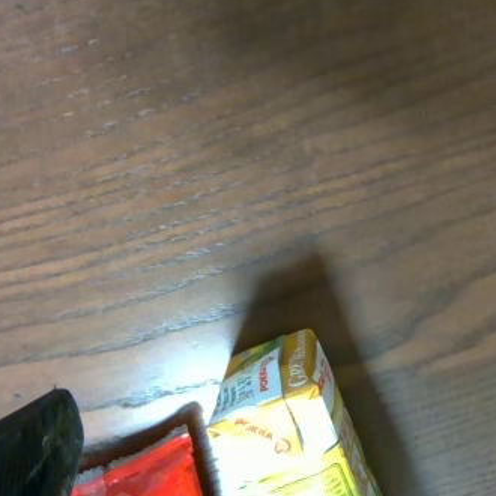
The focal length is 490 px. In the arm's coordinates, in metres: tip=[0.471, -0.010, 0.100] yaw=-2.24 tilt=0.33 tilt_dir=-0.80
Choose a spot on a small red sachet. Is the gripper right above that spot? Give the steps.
Small red sachet: pixel (146, 487)
Spot straight below the gripper: (303, 306)
Error right in the picture ~ -0.061 m
Error up in the picture ~ -0.069 m
Picture right, in the arm's axes = (cos(yaw), sin(yaw)) = (cos(-2.24), sin(-2.24)) = (-0.620, -0.784)
Picture up, in the arm's axes = (-sin(yaw), cos(yaw)) = (0.784, -0.620)
Move = error right * picture right + error up * picture up = -0.061 * (-0.620, -0.784) + (-0.069) * (0.784, -0.620) = (-0.016, 0.091) m
Goal = tip + move = (0.471, -0.010) + (-0.016, 0.091) = (0.455, 0.081) m
Length of the move = sqrt((-0.016)**2 + 0.091**2) = 0.092 m
Lined up (within 0.02 m)? 0.092 >= 0.02, so no
